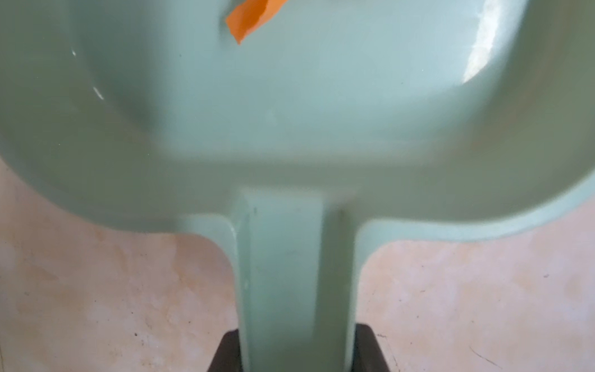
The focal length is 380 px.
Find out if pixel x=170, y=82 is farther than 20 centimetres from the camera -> no
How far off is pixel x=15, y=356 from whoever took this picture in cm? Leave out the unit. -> 22.5
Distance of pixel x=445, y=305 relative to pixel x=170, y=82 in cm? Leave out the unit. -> 13.5
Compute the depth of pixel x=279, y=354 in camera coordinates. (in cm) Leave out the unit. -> 8.2
